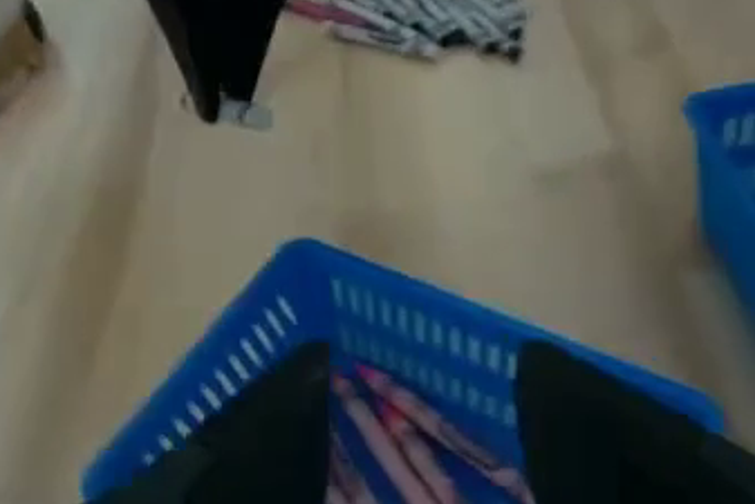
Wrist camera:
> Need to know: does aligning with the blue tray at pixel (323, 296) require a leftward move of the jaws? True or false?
True
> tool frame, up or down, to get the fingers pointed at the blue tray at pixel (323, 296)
Down
